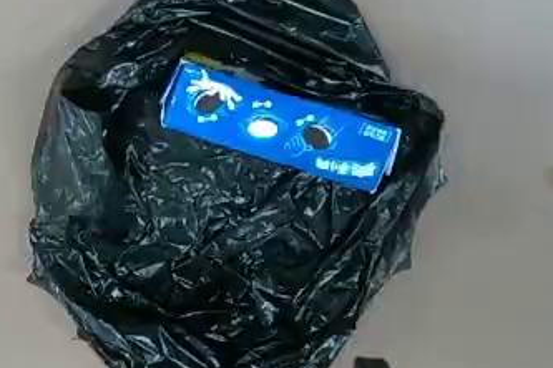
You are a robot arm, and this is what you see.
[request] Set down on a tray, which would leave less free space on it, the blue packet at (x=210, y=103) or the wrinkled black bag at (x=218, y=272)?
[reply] The wrinkled black bag
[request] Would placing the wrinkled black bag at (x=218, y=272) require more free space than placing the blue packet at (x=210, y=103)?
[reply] Yes
